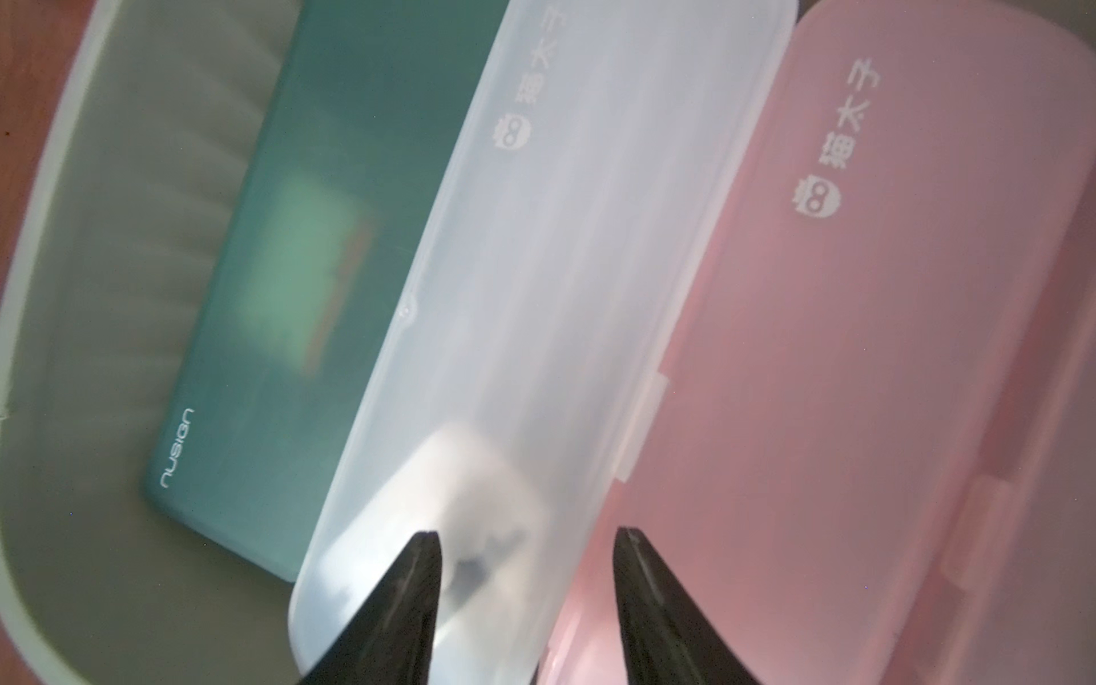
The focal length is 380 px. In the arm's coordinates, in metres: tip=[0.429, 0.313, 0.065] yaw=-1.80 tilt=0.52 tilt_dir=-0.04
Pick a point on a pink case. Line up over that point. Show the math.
Pink case: pixel (859, 355)
Where the gripper would land: (548, 515)
Gap right in the picture ~ 0.083 m
Gap up in the picture ~ 0.048 m
Picture right, in the arm's axes = (cos(yaw), sin(yaw)) = (cos(-1.80), sin(-1.80)) = (-0.227, -0.974)
Picture up, in the arm's axes = (-sin(yaw), cos(yaw)) = (0.974, -0.227)
Move = gap right * picture right + gap up * picture up = 0.083 * (-0.227, -0.974) + 0.048 * (0.974, -0.227) = (0.028, -0.092) m
New position = tip + move = (0.429, 0.313) + (0.028, -0.092) = (0.457, 0.221) m
Length of the move = sqrt(0.028**2 + (-0.092)**2) = 0.096 m
Already lined up (within 0.02 m)? 0.096 >= 0.02, so no
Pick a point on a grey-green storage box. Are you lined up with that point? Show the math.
Grey-green storage box: pixel (89, 297)
Where the gripper would land: (548, 515)
Gap right in the picture ~ -0.146 m
Gap up in the picture ~ 0.063 m
Picture right, in the arm's axes = (cos(yaw), sin(yaw)) = (cos(-1.80), sin(-1.80)) = (-0.227, -0.974)
Picture up, in the arm's axes = (-sin(yaw), cos(yaw)) = (0.974, -0.227)
Move = gap right * picture right + gap up * picture up = -0.146 * (-0.227, -0.974) + 0.063 * (0.974, -0.227) = (0.095, 0.128) m
New position = tip + move = (0.429, 0.313) + (0.095, 0.128) = (0.524, 0.441) m
Length of the move = sqrt(0.095**2 + 0.128**2) = 0.159 m
Lined up (within 0.02 m)? 0.159 >= 0.02, so no
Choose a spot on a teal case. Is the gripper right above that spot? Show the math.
Teal case: pixel (297, 297)
Where the gripper would land: (548, 515)
Gap right in the picture ~ -0.085 m
Gap up in the picture ~ 0.065 m
Picture right, in the arm's axes = (cos(yaw), sin(yaw)) = (cos(-1.80), sin(-1.80)) = (-0.227, -0.974)
Picture up, in the arm's axes = (-sin(yaw), cos(yaw)) = (0.974, -0.227)
Move = gap right * picture right + gap up * picture up = -0.085 * (-0.227, -0.974) + 0.065 * (0.974, -0.227) = (0.083, 0.068) m
New position = tip + move = (0.429, 0.313) + (0.083, 0.068) = (0.512, 0.381) m
Length of the move = sqrt(0.083**2 + 0.068**2) = 0.107 m
Lined up (within 0.02 m)? 0.107 >= 0.02, so no
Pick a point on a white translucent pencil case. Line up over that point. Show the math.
White translucent pencil case: pixel (564, 267)
Where the gripper would land: (548, 515)
Gap right in the picture ~ 0.006 m
Gap up in the picture ~ 0.072 m
Picture right, in the arm's axes = (cos(yaw), sin(yaw)) = (cos(-1.80), sin(-1.80)) = (-0.227, -0.974)
Picture up, in the arm's axes = (-sin(yaw), cos(yaw)) = (0.974, -0.227)
Move = gap right * picture right + gap up * picture up = 0.006 * (-0.227, -0.974) + 0.072 * (0.974, -0.227) = (0.069, -0.022) m
New position = tip + move = (0.429, 0.313) + (0.069, -0.022) = (0.498, 0.291) m
Length of the move = sqrt(0.069**2 + (-0.022)**2) = 0.072 m
Already lined up (within 0.02 m)? 0.072 >= 0.02, so no
